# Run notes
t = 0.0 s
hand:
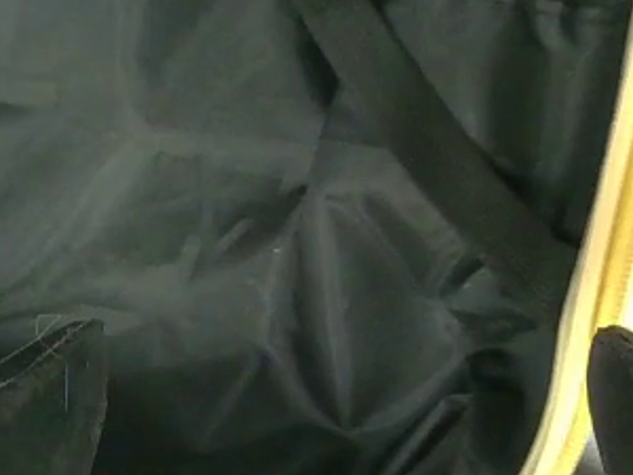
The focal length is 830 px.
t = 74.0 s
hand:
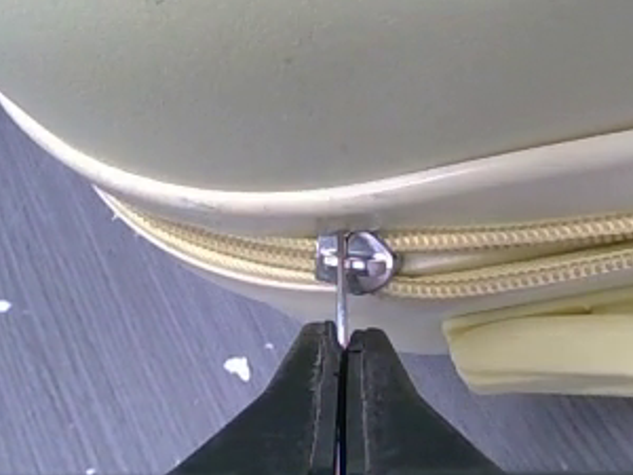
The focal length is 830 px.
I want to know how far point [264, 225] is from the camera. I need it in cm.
14.2
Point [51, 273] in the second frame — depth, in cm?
32.3
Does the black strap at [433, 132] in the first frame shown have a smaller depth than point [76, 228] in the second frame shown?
yep
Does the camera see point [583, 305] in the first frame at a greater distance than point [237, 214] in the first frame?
nope
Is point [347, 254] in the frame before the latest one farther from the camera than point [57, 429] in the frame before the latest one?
yep
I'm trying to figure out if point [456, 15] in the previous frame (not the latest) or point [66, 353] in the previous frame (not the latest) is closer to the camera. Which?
point [66, 353] in the previous frame (not the latest)
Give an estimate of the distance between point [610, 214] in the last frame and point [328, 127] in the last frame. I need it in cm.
4.9
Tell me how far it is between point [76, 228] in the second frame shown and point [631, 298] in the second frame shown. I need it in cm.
22.9
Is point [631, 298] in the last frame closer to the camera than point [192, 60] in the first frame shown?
yep
